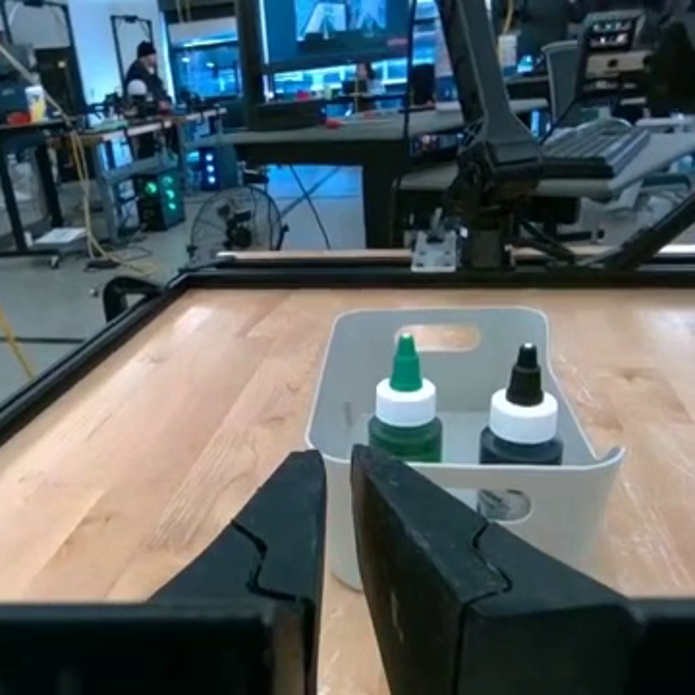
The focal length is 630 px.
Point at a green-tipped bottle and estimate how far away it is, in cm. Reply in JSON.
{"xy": [404, 427], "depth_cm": 28.7}
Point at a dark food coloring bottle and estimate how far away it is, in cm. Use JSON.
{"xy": [520, 443], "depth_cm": 26.6}
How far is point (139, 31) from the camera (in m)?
4.961
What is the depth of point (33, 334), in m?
3.197
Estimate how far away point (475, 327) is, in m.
0.431
